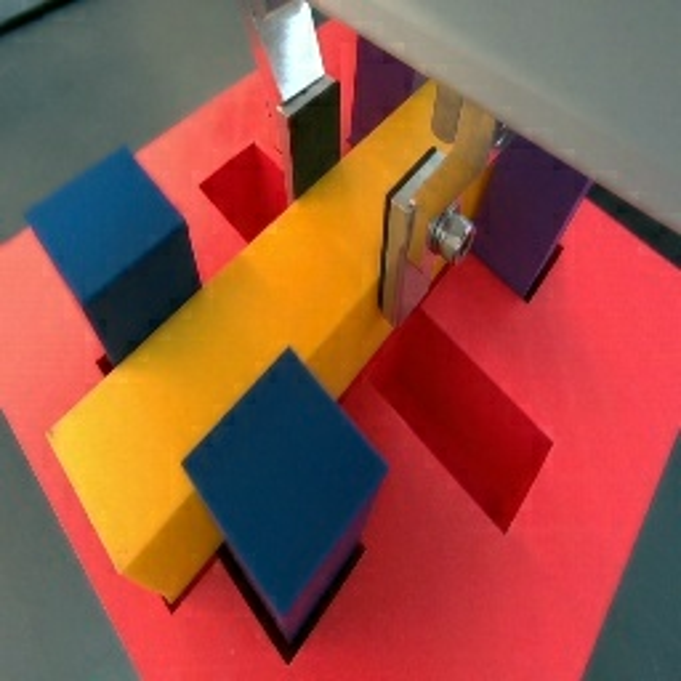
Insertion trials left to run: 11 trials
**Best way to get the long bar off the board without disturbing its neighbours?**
Lift it straight up, slowly.

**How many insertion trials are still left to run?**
There are 11 trials left to run.

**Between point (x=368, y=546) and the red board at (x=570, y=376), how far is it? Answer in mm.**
~94 mm.

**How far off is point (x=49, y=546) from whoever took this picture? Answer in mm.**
~173 mm.

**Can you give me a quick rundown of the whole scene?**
A red board with rectangular slots sits on a dark grey surface, with blue and purple blocks standing upright in it. A long yellow-orange bar lies between the blocks, with metal gripper fingers on either side of it. At least two of the slots in view are empty.

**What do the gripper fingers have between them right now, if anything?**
The long yellow-orange bar.

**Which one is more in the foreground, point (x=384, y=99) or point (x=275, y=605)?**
Point (x=275, y=605).

